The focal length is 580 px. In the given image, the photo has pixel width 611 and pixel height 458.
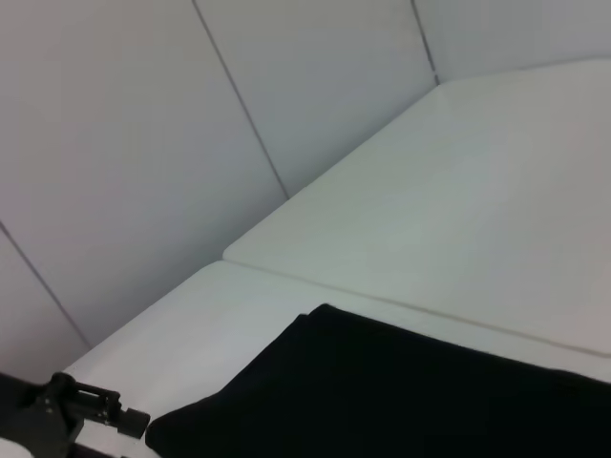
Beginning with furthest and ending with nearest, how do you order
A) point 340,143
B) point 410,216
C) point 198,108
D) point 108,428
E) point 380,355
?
point 340,143 > point 198,108 > point 410,216 > point 108,428 > point 380,355

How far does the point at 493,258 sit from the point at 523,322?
107 mm

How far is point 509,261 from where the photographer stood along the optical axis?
1.803 feet

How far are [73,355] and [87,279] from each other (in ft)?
0.37

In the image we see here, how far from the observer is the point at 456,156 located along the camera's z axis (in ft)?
2.65

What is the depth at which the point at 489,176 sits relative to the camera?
719mm

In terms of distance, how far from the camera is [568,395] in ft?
1.28

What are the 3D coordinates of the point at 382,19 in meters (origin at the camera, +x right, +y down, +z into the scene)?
(0.126, -0.372, 1.024)

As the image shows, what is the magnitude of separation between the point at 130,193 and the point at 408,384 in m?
0.54

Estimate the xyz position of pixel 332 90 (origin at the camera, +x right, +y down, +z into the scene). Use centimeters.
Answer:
(3.7, -24.2, 99.6)

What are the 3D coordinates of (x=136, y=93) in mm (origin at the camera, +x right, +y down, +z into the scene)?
(-245, -193, 820)

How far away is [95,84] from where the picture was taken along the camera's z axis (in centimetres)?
78.9

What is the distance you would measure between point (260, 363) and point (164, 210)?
385 mm

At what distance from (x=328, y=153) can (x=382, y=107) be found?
14.2cm

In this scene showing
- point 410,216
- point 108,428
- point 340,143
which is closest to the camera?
point 108,428

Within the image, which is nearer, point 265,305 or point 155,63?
point 265,305

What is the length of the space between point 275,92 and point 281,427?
0.60 meters

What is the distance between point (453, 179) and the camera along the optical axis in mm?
752

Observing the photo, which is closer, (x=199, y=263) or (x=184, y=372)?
(x=184, y=372)

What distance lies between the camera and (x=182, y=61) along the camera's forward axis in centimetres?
84.5

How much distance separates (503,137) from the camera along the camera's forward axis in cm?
80.1

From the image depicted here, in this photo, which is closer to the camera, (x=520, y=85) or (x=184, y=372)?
(x=184, y=372)

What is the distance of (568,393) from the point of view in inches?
15.48
